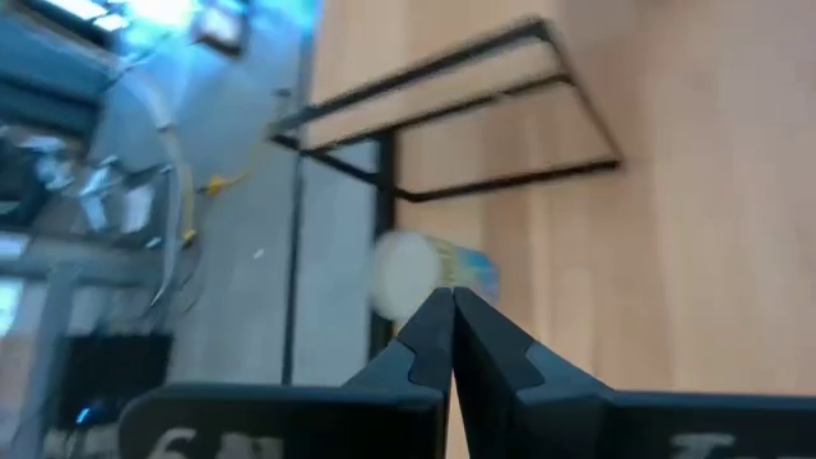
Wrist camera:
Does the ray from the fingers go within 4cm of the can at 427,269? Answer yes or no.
no
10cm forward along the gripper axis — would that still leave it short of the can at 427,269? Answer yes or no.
yes
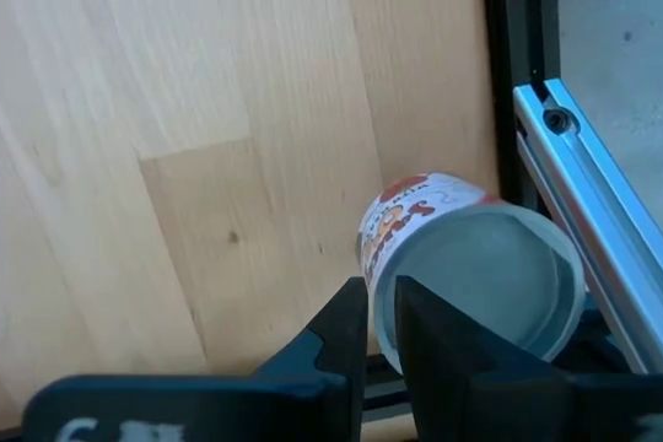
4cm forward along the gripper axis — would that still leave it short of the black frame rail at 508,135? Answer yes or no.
yes
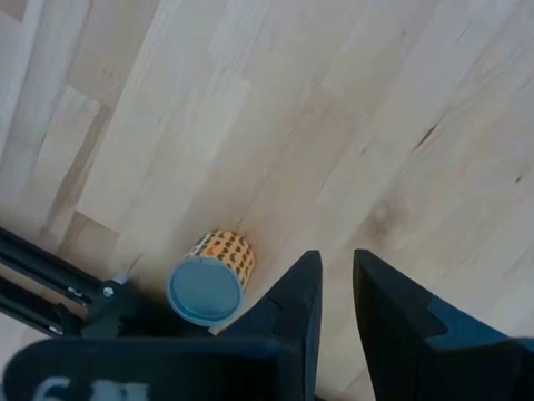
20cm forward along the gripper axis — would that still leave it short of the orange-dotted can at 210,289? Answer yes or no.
no
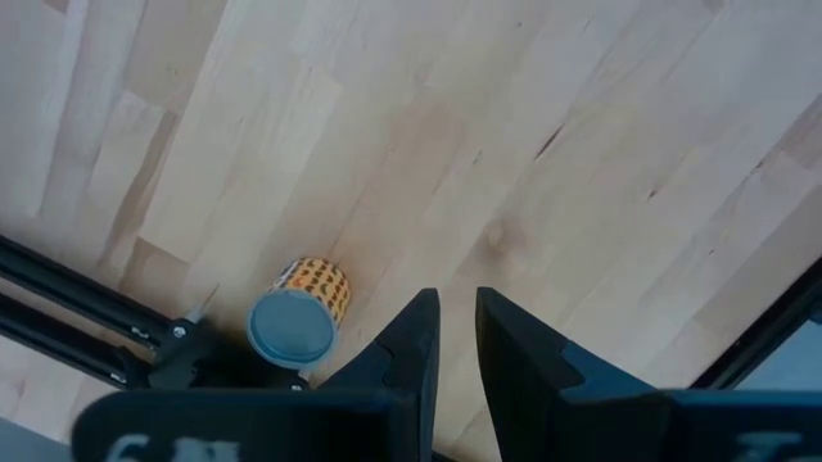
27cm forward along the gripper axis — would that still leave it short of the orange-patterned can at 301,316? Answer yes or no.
no
